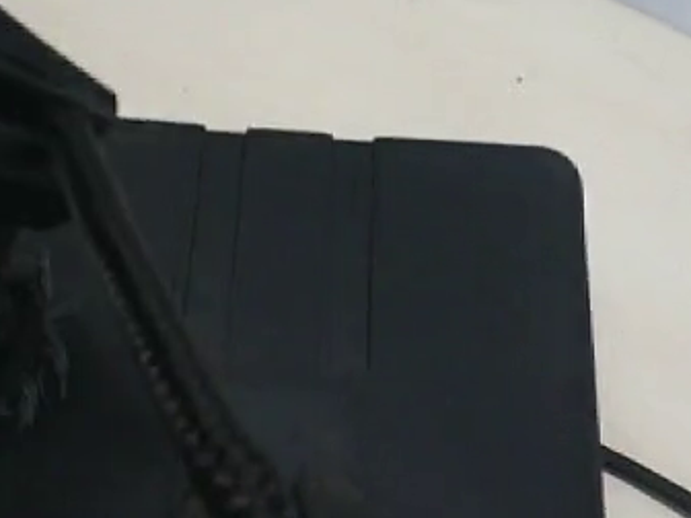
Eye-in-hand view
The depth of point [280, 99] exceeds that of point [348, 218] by 101 mm.
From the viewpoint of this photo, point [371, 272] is 279 mm away.
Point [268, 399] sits 258 mm from the camera.
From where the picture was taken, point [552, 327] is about 278 mm away.
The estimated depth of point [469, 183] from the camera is 296 mm.
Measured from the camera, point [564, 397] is 268 mm away.
